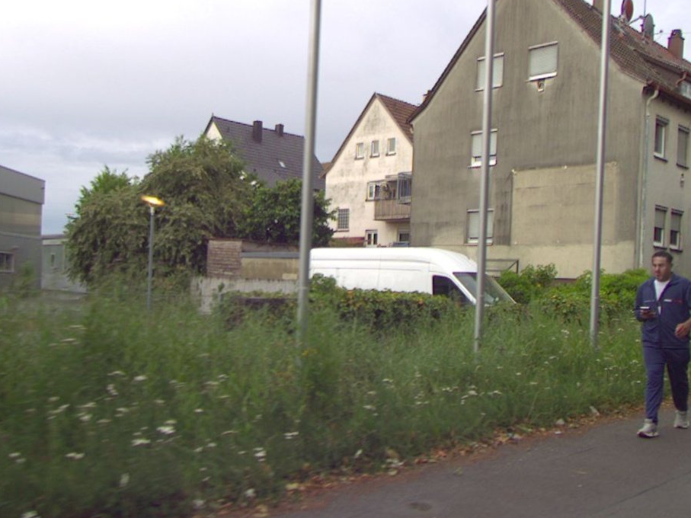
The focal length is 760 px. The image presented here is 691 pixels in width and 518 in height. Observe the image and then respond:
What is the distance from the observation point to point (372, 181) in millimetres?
46878

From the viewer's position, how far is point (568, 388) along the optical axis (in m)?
8.23

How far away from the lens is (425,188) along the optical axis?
3098 cm

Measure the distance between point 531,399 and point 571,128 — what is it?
22.0m

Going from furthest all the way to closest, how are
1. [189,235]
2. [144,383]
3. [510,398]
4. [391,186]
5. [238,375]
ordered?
[391,186] > [189,235] > [510,398] > [238,375] > [144,383]

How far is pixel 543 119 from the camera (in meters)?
28.9

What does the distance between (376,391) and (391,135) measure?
40.0 m

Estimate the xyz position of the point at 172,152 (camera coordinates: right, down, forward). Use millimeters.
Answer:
(-9186, -5426, 39307)

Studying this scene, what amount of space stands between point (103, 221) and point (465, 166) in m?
16.1

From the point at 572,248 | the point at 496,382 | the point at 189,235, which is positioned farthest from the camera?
the point at 189,235

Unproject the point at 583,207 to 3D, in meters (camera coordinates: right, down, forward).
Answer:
(7.81, -1.62, 26.48)

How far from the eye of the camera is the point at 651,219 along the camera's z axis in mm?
25902

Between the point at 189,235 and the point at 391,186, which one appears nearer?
the point at 189,235

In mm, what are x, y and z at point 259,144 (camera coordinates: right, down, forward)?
(-6664, -8394, 57352)

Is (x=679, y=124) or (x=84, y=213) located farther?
(x=84, y=213)

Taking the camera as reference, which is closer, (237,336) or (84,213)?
(237,336)

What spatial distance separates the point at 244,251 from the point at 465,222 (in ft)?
28.2

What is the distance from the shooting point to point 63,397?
5550 mm

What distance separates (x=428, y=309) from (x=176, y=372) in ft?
23.4

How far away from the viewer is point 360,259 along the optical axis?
66.2 feet

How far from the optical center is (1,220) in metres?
52.1

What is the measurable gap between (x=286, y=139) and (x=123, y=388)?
183 feet

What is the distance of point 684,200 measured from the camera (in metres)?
27.9
